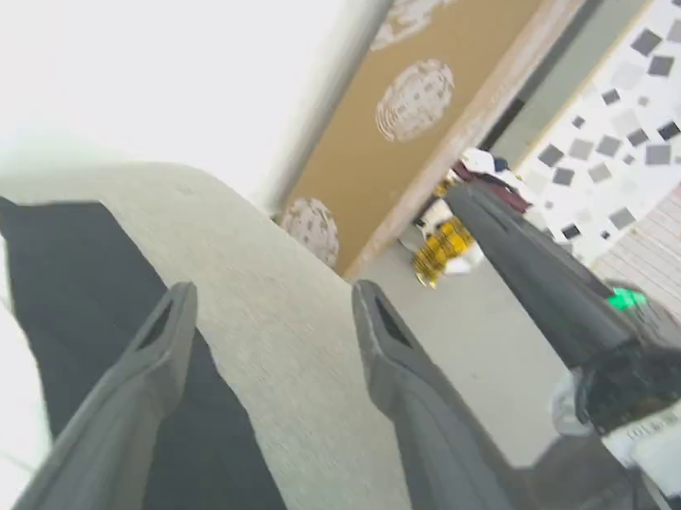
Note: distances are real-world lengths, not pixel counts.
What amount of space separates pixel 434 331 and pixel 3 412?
42.80 inches

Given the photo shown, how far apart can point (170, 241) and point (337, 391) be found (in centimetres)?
20.4

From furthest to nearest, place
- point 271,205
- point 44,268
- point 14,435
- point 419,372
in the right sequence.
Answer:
point 271,205 > point 44,268 > point 14,435 > point 419,372

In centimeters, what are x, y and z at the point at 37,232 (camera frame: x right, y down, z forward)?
(-23.6, -1.7, 28.7)

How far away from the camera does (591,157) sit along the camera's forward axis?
4.636 ft

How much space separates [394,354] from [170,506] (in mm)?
198

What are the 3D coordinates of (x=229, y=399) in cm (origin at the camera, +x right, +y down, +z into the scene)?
(-7.7, 10.1, 28.0)

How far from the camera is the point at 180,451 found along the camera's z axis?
0.233 metres

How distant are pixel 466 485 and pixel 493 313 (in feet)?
4.704

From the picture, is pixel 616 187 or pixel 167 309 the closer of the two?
pixel 167 309

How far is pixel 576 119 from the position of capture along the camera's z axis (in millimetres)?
1376

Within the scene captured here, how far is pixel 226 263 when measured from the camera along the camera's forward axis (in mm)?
389

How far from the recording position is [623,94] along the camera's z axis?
1.305m

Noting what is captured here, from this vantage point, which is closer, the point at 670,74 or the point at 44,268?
the point at 44,268

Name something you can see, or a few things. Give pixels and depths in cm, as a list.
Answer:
- brown board (464, 74): 73.2 cm
- black sleeve (96, 277): 28.5 cm

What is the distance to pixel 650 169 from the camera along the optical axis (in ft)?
4.510

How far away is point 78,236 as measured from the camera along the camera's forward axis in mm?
306

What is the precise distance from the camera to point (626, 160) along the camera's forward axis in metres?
1.383
